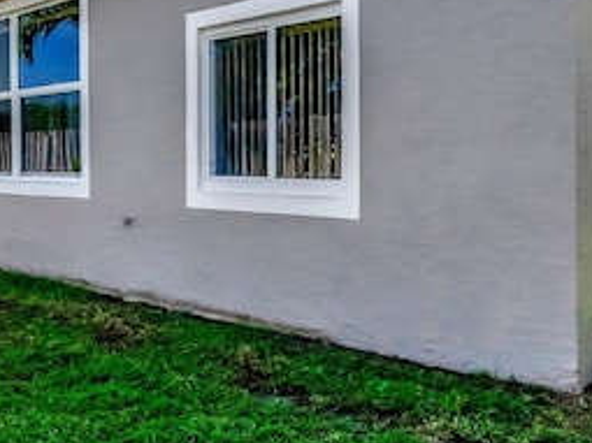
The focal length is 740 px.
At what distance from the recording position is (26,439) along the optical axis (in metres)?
3.80

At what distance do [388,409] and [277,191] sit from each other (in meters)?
2.10

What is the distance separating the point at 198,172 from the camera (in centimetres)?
638

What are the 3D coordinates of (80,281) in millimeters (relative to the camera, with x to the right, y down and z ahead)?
(-2307, 629, 7736)

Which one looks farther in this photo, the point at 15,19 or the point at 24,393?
the point at 15,19

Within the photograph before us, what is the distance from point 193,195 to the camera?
642cm

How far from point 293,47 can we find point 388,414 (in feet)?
9.40

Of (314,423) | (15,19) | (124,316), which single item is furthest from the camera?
(15,19)

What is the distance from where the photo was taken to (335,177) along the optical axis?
556 cm

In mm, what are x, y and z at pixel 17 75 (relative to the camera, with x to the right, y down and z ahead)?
(-3309, -1732, 8383)

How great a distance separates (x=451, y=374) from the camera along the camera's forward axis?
498 cm

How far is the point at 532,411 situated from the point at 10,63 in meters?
6.94

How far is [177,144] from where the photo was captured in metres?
6.51

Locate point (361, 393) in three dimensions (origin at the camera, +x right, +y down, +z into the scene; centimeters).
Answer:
(37, 103, 463)

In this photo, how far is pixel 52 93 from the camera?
7864 mm

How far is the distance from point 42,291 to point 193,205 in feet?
7.11

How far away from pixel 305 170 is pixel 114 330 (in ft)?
6.62

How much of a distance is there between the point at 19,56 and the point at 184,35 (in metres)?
3.04

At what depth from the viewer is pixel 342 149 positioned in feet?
17.9

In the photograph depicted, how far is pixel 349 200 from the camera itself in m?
5.43

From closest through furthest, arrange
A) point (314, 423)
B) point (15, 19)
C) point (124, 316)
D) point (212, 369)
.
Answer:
point (314, 423)
point (212, 369)
point (124, 316)
point (15, 19)

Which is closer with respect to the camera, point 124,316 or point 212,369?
point 212,369
